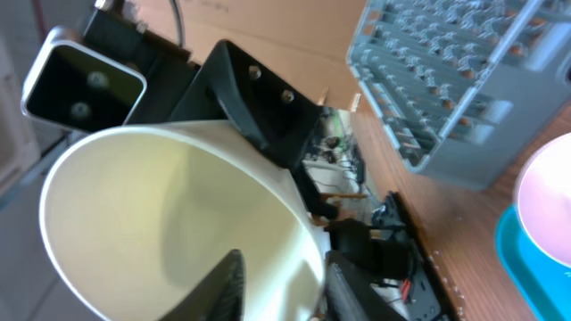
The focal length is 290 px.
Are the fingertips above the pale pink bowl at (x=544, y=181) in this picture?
no
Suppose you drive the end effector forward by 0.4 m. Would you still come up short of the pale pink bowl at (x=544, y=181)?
no
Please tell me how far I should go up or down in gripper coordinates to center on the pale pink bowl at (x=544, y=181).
down 6.7 cm
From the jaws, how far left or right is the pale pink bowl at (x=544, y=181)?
right 25.9 cm
